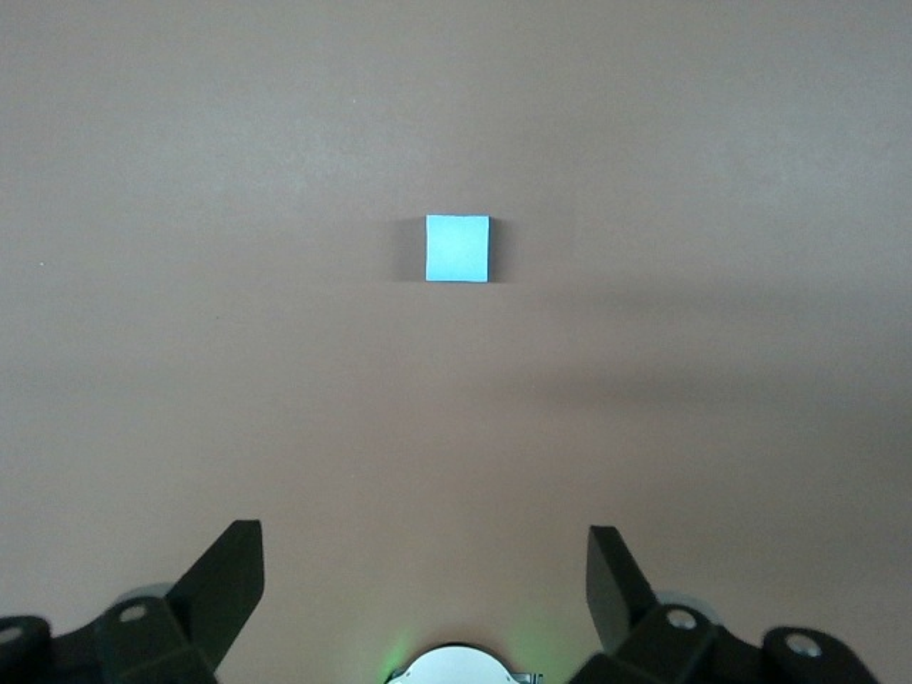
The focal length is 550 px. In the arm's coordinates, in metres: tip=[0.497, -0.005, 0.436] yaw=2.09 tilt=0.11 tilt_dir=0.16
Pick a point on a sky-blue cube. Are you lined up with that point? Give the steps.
Sky-blue cube: at (458, 238)
Where the gripper would land: (466, 327)
Gap right in the image: about -0.005 m
Gap up in the image: about 0.094 m
Image right, in the arm's axes = (cos(yaw), sin(yaw)) = (cos(2.09), sin(2.09)) = (-0.496, 0.868)
Image up, in the arm's axes = (-sin(yaw), cos(yaw)) = (-0.868, -0.496)
Move = gap right * image right + gap up * image up = -0.005 * (-0.496, 0.868) + 0.094 * (-0.868, -0.496) = (-0.079, -0.051) m
New position = tip + move = (0.497, -0.005) + (-0.079, -0.051) = (0.418, -0.056) m
Distance to move = sqrt((-0.079)^2 + (-0.051)^2) = 0.094 m
Lined up (within 0.02 m)? 0.094 >= 0.02, so no
